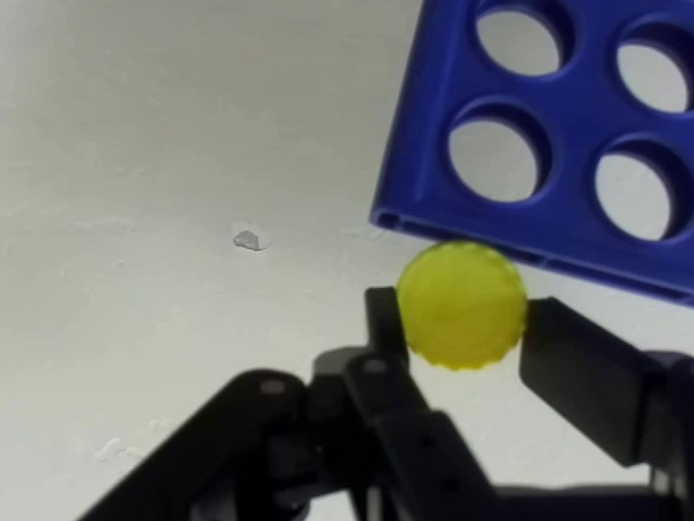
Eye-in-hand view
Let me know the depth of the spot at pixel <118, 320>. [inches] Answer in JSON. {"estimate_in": 12.7}
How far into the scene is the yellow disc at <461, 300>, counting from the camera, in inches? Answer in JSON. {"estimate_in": 6.5}
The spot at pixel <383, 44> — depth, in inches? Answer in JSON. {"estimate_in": 14.4}
